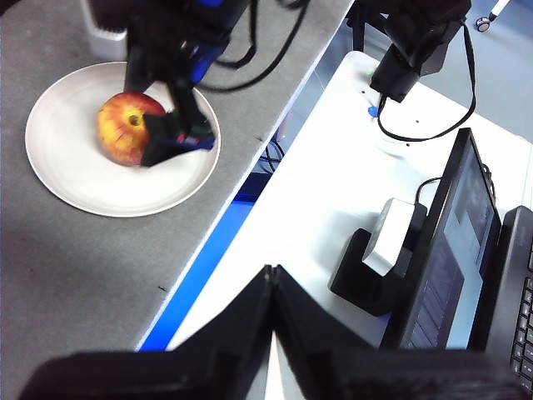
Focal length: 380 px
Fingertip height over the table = 26.7 centimetres
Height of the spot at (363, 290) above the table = 1.5 centimetres
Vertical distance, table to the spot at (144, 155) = 4.1 centimetres
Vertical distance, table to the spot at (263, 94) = 0.0 centimetres
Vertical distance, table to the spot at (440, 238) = 11.4 centimetres
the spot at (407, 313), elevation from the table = 12.2 centimetres
